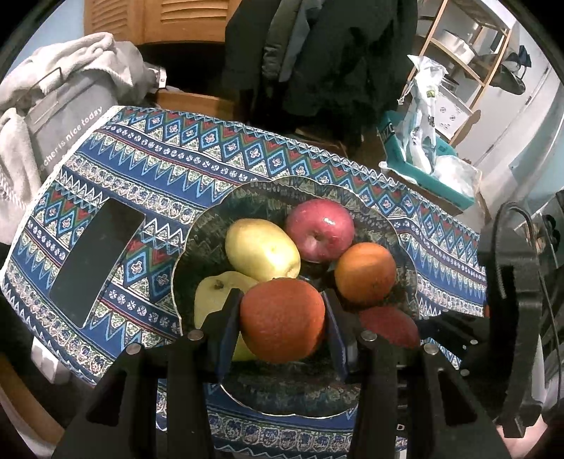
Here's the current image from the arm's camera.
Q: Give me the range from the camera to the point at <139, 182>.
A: approximately 24.7cm
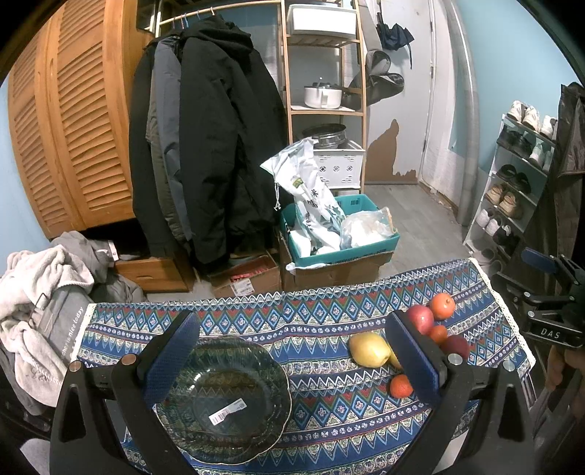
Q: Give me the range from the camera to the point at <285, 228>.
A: approximately 71.1cm
